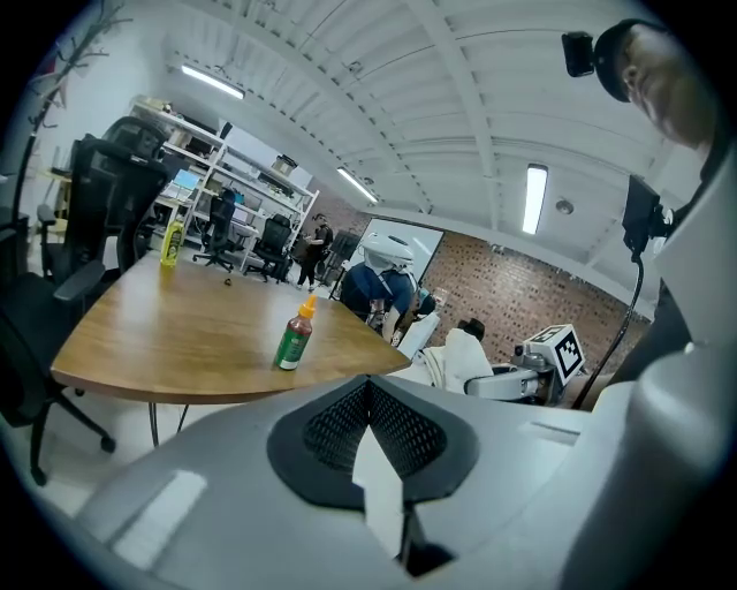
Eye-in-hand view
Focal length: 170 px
1. Which of these two is further from the camera: the bottle at pixel (296, 338), the spot at pixel (475, 175)?
The spot at pixel (475, 175) is further.
2. Is the spot at pixel (238, 378) farther from the camera than the spot at pixel (401, 213)? Return a boolean.
false
3. Which of the spot at pixel (256, 394) and the spot at pixel (308, 159) is the camera farther from?
The spot at pixel (308, 159) is the more distant one.
